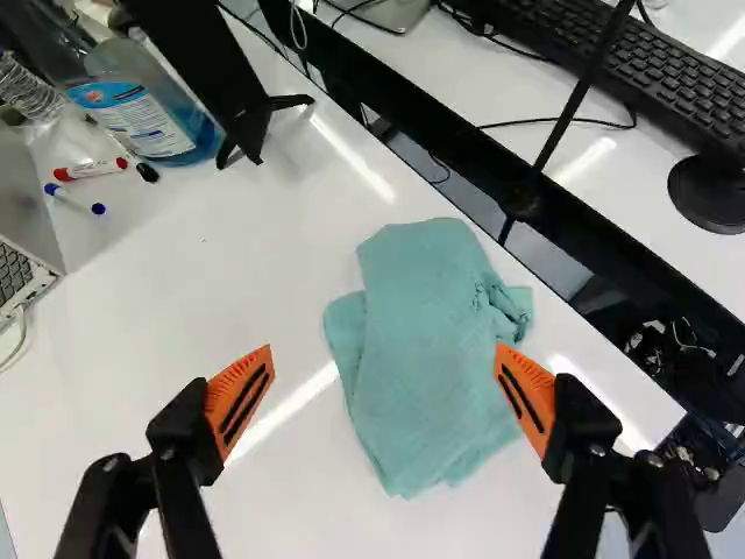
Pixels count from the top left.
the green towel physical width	17.8 cm.
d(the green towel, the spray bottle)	39.3 cm.
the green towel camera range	22.3 cm.
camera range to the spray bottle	29.4 cm.
